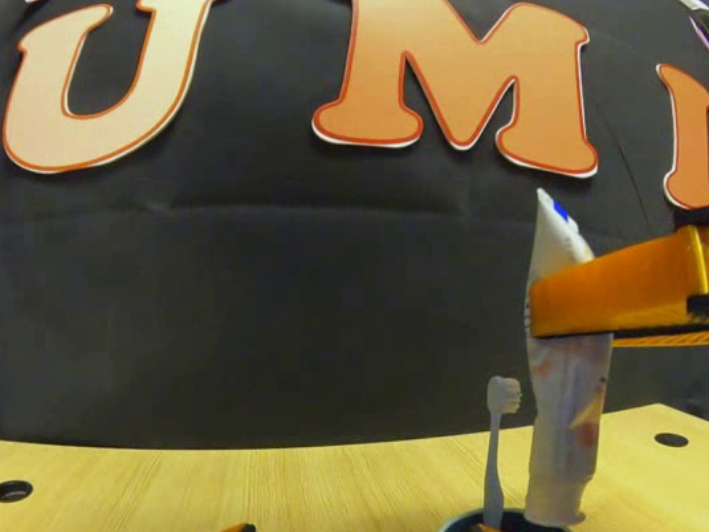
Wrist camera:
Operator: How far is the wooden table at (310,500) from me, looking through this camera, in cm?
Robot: ~36.0 cm
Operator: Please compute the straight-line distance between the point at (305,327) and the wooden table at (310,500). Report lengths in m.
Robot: ~0.218 m
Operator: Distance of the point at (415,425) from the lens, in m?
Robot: ~0.505 m
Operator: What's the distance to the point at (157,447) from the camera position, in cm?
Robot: ~45.0 cm
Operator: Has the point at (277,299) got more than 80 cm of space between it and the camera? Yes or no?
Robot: no
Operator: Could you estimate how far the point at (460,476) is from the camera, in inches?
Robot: ~16.0 in
